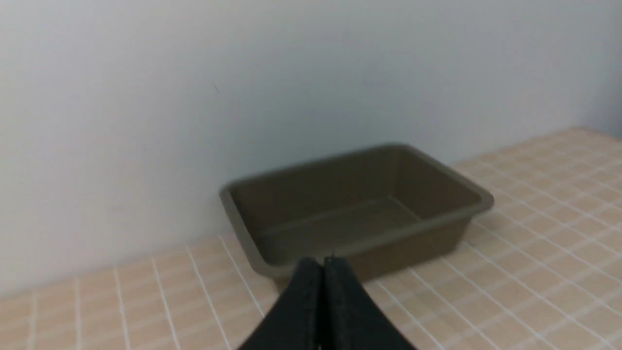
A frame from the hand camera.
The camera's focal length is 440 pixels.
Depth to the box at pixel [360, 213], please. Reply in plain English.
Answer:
Relative to the camera, the box at pixel [360, 213] sits at a depth of 69.4 cm.
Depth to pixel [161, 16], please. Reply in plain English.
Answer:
Relative to the camera, pixel [161, 16] sits at a depth of 47.9 cm.
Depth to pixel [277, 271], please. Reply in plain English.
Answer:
Relative to the camera, pixel [277, 271] sits at a depth of 45.3 cm.
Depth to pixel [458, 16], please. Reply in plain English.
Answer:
Relative to the camera, pixel [458, 16] sits at a depth of 64.4 cm.
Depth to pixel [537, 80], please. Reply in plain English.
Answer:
Relative to the camera, pixel [537, 80] sits at a depth of 78.9 cm.
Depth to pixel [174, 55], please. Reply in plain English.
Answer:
Relative to the camera, pixel [174, 55] sits at a depth of 50.4 cm.
